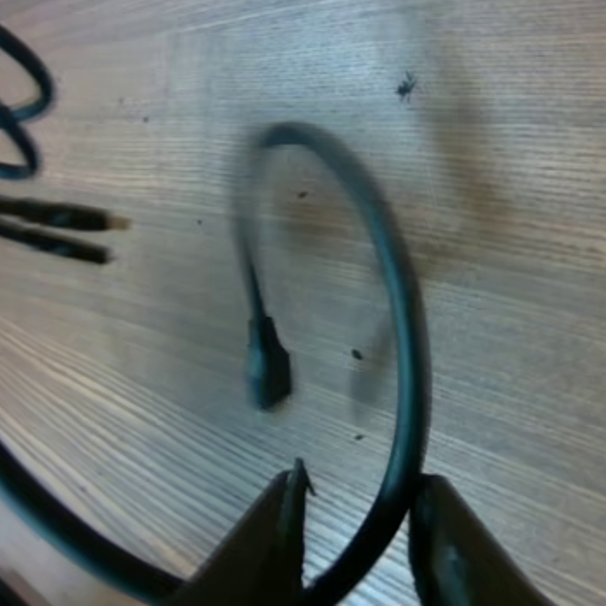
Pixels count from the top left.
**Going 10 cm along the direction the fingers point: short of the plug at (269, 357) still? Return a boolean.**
True

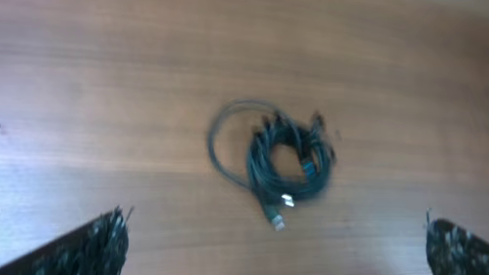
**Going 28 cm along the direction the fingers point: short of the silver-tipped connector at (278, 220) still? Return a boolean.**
False

